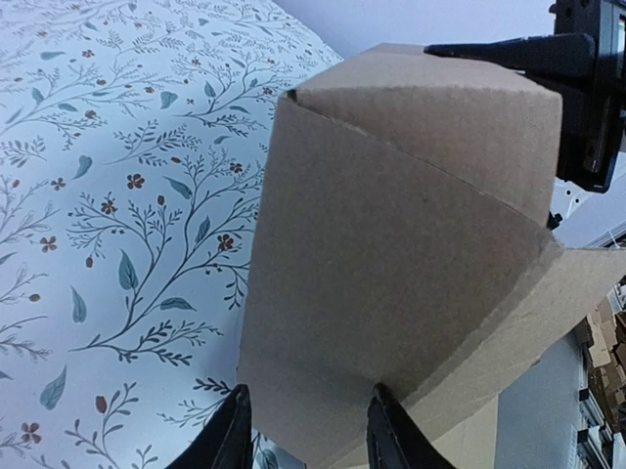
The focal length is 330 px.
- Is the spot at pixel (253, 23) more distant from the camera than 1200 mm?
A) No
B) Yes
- A) No
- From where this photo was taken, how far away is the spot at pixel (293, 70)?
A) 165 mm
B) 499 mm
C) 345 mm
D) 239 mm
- B) 499 mm
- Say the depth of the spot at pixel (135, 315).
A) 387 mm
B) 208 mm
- B) 208 mm
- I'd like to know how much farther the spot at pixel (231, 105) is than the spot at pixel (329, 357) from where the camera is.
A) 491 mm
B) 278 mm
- B) 278 mm
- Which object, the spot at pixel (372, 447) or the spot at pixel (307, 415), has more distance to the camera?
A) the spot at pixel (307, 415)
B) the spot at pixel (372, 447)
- A) the spot at pixel (307, 415)
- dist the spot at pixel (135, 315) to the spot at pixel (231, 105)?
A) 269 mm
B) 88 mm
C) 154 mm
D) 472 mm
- A) 269 mm
